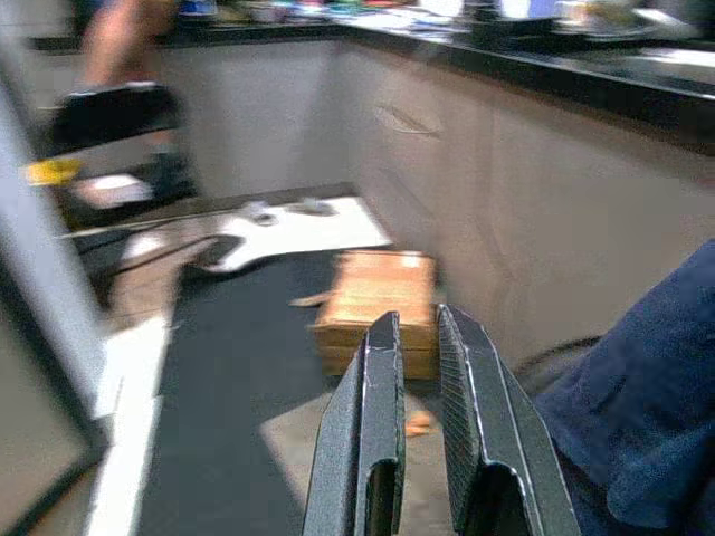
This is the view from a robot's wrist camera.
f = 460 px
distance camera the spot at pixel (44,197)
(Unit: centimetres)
100.9 cm

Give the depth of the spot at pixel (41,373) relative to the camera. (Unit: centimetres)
93.8 cm

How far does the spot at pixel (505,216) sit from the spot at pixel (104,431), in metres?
1.042 m

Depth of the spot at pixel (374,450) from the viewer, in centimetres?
6.6 cm

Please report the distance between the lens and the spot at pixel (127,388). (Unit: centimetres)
125.5 cm

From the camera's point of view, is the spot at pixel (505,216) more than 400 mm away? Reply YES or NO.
YES

